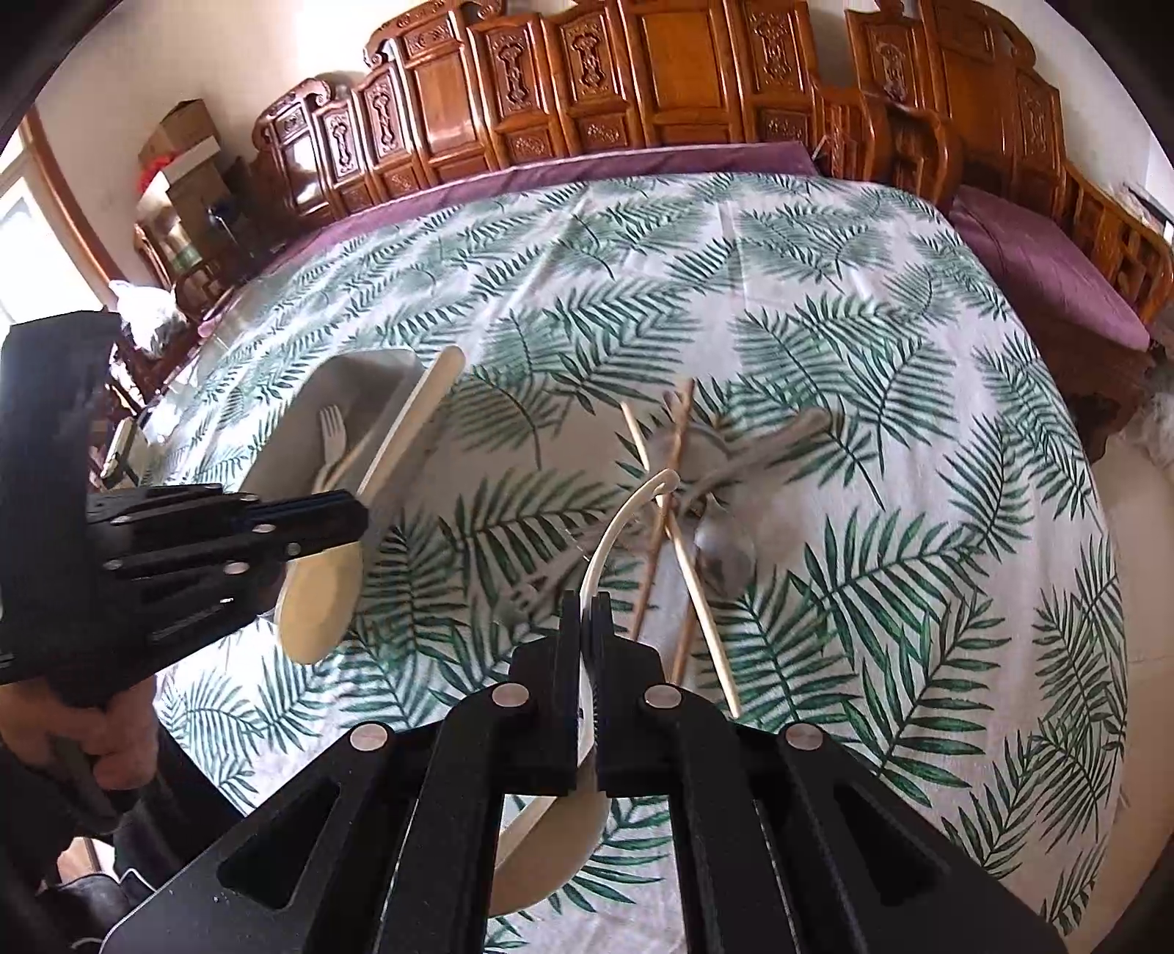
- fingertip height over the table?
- 9.0cm.
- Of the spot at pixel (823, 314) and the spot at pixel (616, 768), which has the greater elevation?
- The spot at pixel (616, 768).
